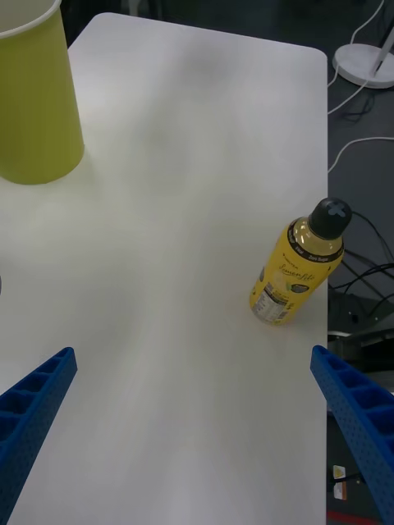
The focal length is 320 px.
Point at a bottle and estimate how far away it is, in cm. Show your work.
Position in the image: (303, 256)
Edges: (278, 239), (323, 279)
Size in the image = sqrt((323 - 278)**2 + (279 - 239)**2) = 60 px
Real size ~ 5.9 cm
Depth = focal length * real size / size in the image = 320 * 5.9 / 60 = 31.5 cm
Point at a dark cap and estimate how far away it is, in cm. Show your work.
Position in the image: (330, 217)
Edges: (318, 236), (341, 200)
Size in the image = sqrt((341 - 318)**2 + (236 - 200)**2) = 43 px
Real size ~ 3.5 cm
Depth = focal length * real size / size in the image = 320 * 3.5 / 43 = 26.0 cm
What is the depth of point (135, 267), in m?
0.47
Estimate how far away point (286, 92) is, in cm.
70.8
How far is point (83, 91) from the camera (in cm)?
66.4
